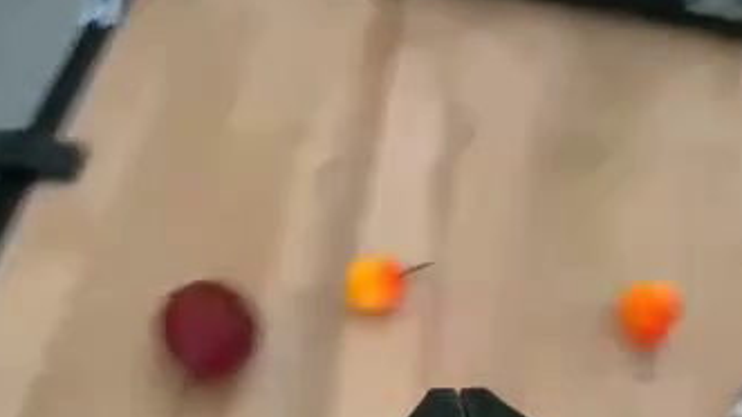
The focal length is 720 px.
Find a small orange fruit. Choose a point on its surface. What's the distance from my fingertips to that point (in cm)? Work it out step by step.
Where the fingertips would meet: pixel (455, 415), depth ≈ 10.9 cm
Small orange fruit: pixel (653, 308), depth ≈ 37.6 cm
Forward = object depth − fingertip depth = 37.6 − 10.9 = 26.7 cm
Right of the fingertips ≈ 13.0 cm
Down from the fingertips ≈ -1.0 cm
Total distance = √(forward² + right² + down²) = √(26.7² + 13.0² + (-1.0)²) = 29.7 cm
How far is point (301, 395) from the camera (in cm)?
35.0
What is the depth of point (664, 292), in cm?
37.6
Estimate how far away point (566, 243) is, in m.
0.420
